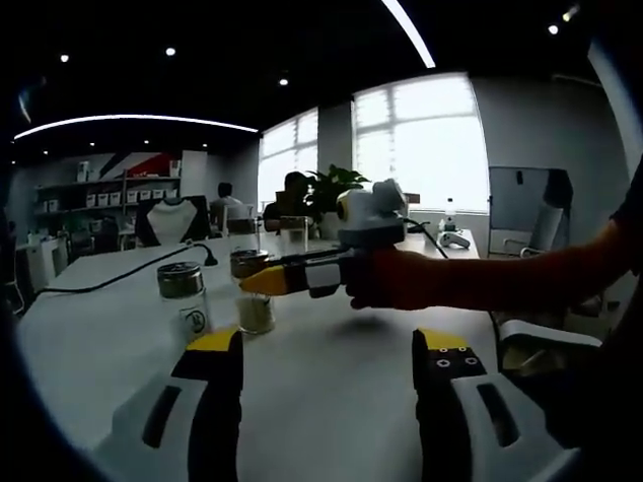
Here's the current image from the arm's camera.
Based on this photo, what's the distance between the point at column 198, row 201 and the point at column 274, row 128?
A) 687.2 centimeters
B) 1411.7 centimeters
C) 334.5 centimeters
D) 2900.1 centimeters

C

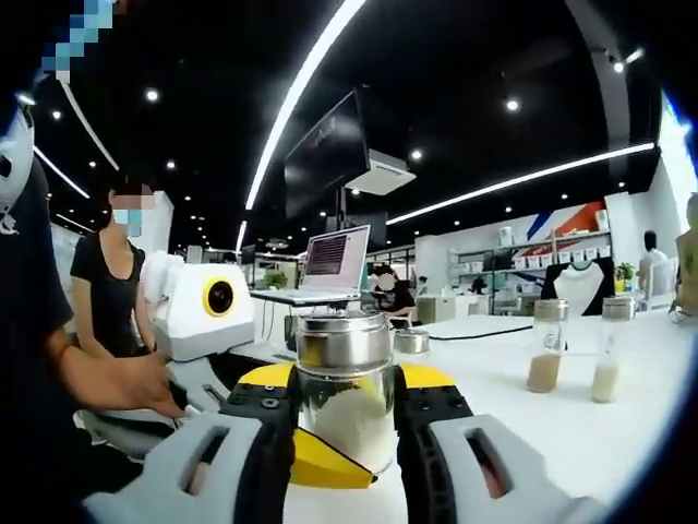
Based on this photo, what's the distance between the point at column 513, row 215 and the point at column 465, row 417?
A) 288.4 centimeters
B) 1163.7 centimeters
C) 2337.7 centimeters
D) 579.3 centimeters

D

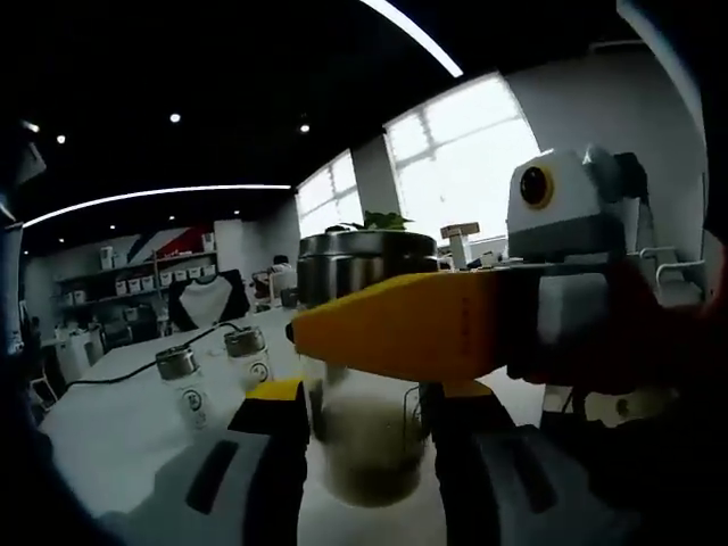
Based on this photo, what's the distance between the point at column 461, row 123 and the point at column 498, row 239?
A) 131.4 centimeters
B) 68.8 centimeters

A

